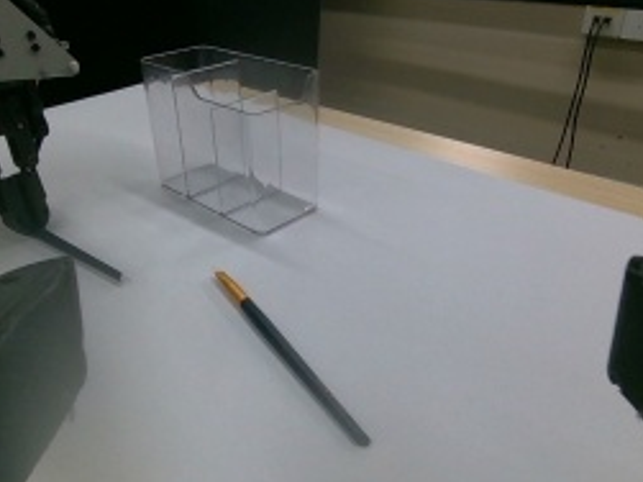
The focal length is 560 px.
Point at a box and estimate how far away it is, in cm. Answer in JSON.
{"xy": [231, 139], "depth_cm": 35.5}
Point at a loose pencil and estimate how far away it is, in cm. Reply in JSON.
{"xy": [298, 362], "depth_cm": 26.5}
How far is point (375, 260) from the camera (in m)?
0.35
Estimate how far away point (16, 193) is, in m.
0.37
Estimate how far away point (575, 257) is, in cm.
34.3
